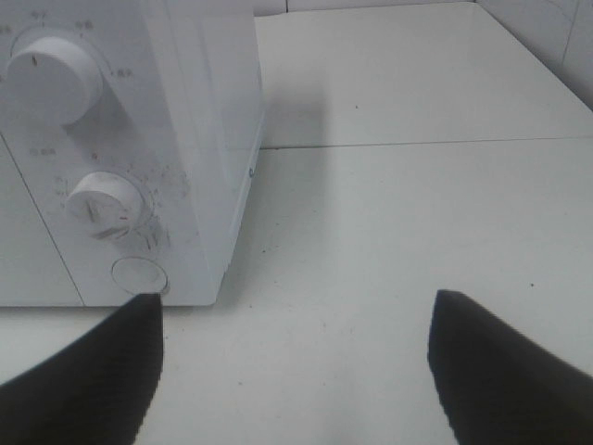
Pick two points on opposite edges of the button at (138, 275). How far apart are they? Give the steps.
Real size ≈ 3.6 cm
Edge pixels: (111, 275), (166, 275)
Size in pixels = 166 - 111 = 55 px
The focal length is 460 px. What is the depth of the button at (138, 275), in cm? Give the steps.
Distance = focal length · real size / size in pixels = 460 · 3.6 / 55 = 30.1 cm
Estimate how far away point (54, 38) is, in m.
0.211
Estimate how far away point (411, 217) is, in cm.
41.3
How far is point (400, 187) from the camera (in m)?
0.451
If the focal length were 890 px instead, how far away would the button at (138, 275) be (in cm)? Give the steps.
Distance = focal length · real size / size in pixels = 890 · 3.6 / 55 = 58.3 cm
